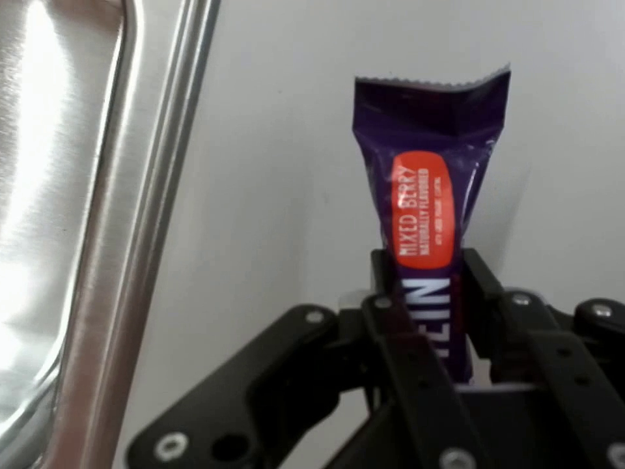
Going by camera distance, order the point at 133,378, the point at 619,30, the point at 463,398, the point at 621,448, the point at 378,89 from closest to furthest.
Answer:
1. the point at 621,448
2. the point at 463,398
3. the point at 378,89
4. the point at 619,30
5. the point at 133,378

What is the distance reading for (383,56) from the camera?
21.1 cm

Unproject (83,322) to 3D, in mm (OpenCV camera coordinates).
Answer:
(-112, 43, 241)

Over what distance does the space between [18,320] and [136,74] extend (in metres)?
0.142

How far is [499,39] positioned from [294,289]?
15.1 cm

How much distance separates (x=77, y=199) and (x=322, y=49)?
135 mm

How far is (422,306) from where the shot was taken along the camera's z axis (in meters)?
0.151

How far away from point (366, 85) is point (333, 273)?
11.1 centimetres

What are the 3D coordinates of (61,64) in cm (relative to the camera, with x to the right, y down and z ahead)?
(-11.2, -7.6, 21.8)

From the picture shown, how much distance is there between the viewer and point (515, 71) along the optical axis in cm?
21.1

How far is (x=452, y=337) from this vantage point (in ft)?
0.500

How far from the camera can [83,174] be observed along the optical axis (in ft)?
0.749

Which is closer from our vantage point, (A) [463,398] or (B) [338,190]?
(A) [463,398]

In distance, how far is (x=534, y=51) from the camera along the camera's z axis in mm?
209

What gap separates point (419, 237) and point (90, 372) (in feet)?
0.620

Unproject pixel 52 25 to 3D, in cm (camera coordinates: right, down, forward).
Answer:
(-11.3, -9.1, 21.4)

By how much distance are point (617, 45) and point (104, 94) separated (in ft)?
0.766

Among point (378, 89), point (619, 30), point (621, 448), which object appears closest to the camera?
point (621, 448)

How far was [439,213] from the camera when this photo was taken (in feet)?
0.491

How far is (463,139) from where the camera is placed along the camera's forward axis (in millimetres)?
151

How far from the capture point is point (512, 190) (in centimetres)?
22.6

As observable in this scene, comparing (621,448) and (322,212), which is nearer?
(621,448)

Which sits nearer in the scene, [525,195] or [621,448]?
[621,448]
